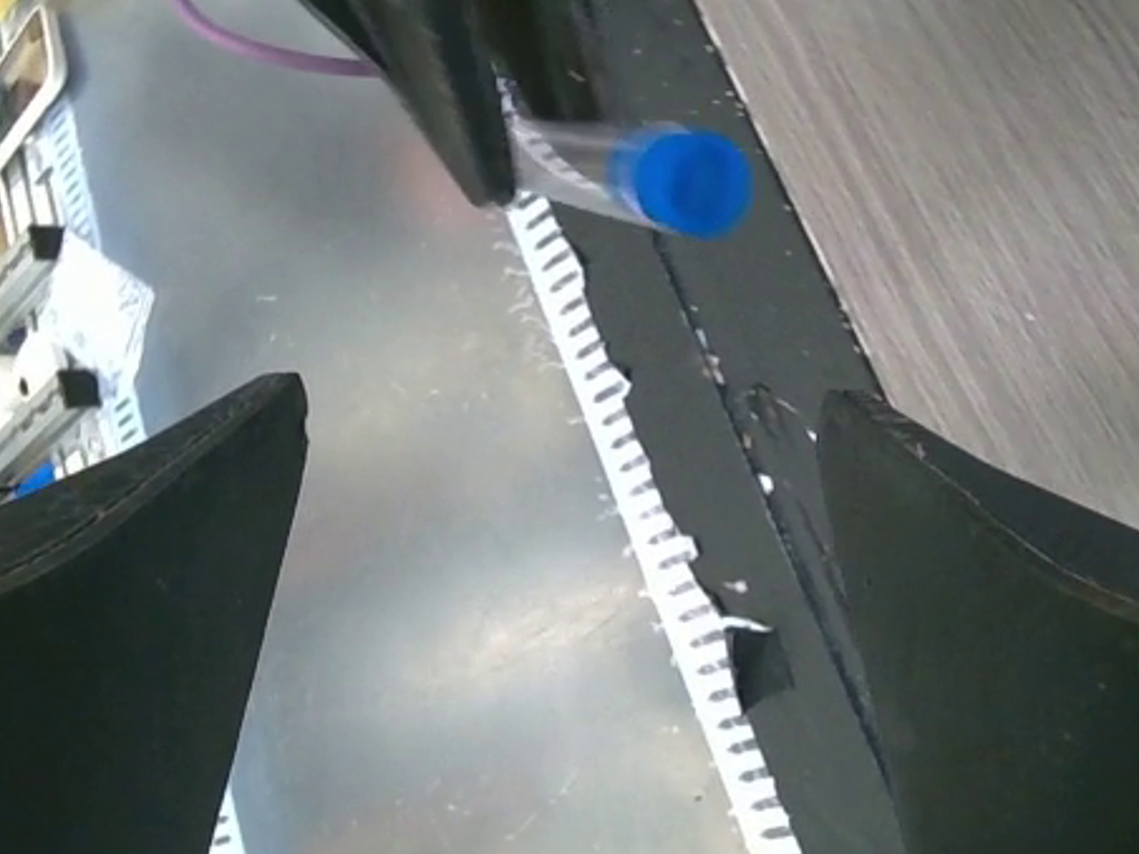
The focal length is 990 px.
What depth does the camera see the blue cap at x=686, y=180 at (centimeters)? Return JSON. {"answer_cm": 11.8}
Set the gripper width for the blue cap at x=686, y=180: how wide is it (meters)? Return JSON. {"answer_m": 0.016}
